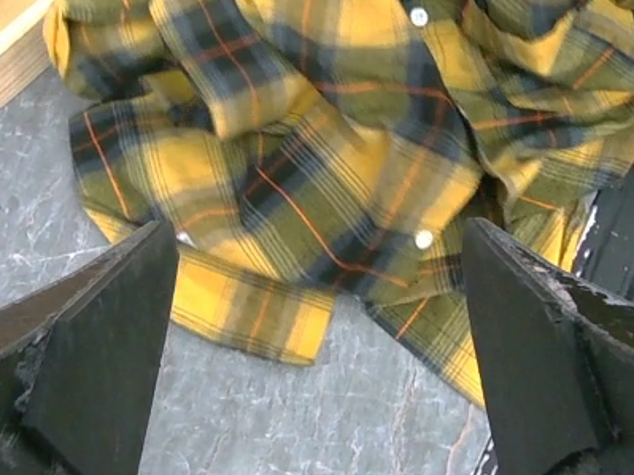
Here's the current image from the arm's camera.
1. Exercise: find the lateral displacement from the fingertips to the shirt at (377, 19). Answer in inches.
1.4 inches to the right to line up with the shirt at (377, 19).
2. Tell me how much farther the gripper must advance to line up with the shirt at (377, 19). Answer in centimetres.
23.0 centimetres in the pointing direction.
